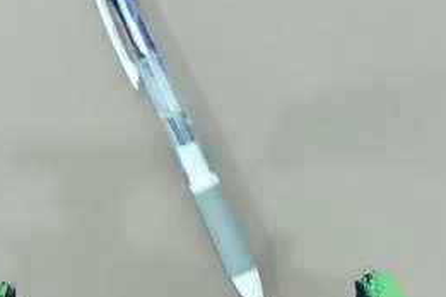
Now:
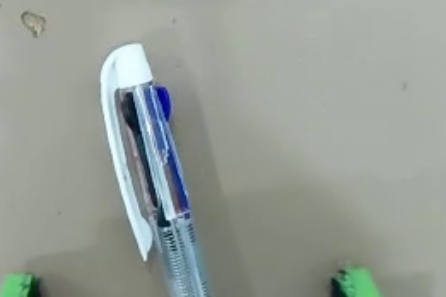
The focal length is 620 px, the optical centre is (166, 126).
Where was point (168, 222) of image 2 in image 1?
[143, 60]
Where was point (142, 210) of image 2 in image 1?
[129, 63]
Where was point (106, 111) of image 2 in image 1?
[99, 3]
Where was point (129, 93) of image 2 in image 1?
out of view
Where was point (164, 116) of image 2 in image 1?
out of view
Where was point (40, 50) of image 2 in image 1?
out of view
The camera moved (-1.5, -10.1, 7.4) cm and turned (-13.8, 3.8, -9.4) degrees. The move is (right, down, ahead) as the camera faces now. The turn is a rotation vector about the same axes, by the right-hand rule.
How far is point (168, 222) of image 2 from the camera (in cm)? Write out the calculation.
In image 1: (143, 60)
Lens distortion: small
With the camera's turn undone = (143, 60) rotated by (13.8, -3.8, 9.4) degrees = (124, -105)
Disparity in y = -105 - 222 = -327 px
Pixels from centre = -105 - 126 = -231 px
Depth = (focal length · move down - pixels from centre · move ahead) / disparity = (620 · (-10.1) - (-231) · 7.4) / (-327) = (-6262 - (-1709.4)) / (-327) = -4552.6 / (-327) = 13.9 cm
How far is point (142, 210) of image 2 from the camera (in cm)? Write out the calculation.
In image 1: (129, 63)
Lens distortion: small
With the camera's turn undone = (129, 63) rotated by (13.8, -3.8, 9.4) degrees = (108, -104)
Disparity in y = -104 - 210 = -314 px
Pixels from centre = -104 - 126 = -230 px
Depth = (focal length · move down - pixels from centre · move ahead) / disparity = (620 · (-10.1) - (-230) · 7.4) / (-314) = (-6262 - (-1702)) / (-314) = -4560 / (-314) = 14.5 cm
